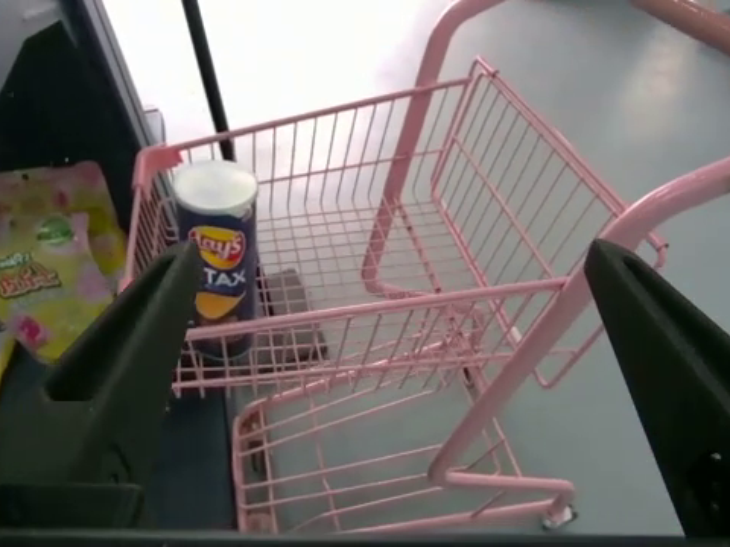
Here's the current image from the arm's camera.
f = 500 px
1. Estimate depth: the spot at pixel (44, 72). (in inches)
21.8 inches from the camera.
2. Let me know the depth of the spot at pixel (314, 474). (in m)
About 0.960 metres from the camera.
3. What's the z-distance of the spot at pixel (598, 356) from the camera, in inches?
About 47.7 inches from the camera.
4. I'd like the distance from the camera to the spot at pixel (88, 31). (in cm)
I'd estimate 56.8 centimetres.
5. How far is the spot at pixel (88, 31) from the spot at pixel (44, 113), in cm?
11.0 centimetres or so.
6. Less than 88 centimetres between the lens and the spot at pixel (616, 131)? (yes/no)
No.
